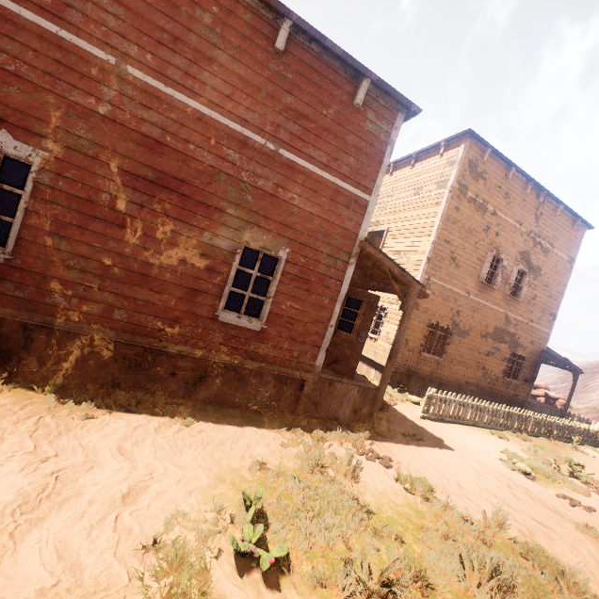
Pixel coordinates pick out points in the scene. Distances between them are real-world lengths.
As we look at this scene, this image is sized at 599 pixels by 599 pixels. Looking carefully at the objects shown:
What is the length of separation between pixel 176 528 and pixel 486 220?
50.6ft

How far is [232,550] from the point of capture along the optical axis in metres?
2.87

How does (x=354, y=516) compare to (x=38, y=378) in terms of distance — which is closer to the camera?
(x=354, y=516)

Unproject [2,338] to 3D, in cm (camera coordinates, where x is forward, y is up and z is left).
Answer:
(458, -59, 452)

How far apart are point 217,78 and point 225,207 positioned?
2.12 metres

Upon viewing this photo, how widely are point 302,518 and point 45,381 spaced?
434 centimetres

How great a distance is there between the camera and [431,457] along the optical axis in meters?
6.80

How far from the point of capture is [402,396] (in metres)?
11.8

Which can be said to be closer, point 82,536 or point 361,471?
point 82,536

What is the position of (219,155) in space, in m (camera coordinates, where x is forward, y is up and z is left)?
(5.28, 2.52, 1.40)

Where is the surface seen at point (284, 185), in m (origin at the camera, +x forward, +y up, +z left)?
(5.79, 2.20, 0.28)

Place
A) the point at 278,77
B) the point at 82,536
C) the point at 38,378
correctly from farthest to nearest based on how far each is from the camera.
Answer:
1. the point at 278,77
2. the point at 38,378
3. the point at 82,536

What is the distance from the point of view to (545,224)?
49.7 ft

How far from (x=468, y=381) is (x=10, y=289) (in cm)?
1650

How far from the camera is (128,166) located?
189 inches

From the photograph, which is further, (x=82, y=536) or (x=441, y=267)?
(x=441, y=267)

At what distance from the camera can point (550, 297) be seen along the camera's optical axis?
634 inches

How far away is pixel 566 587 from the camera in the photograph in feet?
12.1

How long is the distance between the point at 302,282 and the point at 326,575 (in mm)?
4496

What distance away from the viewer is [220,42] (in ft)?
16.6

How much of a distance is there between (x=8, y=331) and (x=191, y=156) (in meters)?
3.94

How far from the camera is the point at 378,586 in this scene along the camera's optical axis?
2677 millimetres

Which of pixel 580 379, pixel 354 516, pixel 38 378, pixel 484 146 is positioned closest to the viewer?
pixel 354 516
